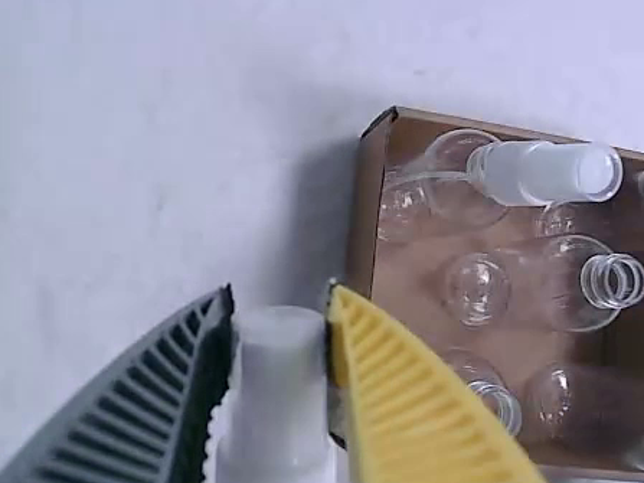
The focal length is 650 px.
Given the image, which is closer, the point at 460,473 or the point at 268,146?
the point at 460,473

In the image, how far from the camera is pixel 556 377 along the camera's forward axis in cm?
35.4

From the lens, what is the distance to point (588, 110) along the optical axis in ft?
1.276

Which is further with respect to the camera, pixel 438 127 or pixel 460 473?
pixel 438 127

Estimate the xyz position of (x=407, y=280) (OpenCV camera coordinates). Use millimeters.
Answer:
(44, 20, 339)

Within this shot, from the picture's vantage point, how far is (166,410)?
9.8cm

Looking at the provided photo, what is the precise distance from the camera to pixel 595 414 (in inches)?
14.04

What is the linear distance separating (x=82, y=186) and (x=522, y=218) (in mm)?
231

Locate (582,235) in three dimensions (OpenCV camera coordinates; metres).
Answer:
(0.144, -0.003, 0.365)

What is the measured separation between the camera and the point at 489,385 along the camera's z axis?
34.0cm

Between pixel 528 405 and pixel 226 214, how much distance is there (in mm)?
186

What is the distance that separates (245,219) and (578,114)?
0.210 m

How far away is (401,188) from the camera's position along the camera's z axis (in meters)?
0.337

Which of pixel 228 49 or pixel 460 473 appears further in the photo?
pixel 228 49

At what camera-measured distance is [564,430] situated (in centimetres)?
35.1

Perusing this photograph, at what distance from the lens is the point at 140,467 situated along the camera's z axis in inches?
3.43

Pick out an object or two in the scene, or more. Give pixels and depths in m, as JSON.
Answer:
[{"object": "cardboard box", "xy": [365, 196], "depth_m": 0.314}]

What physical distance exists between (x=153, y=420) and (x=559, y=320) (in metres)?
0.304
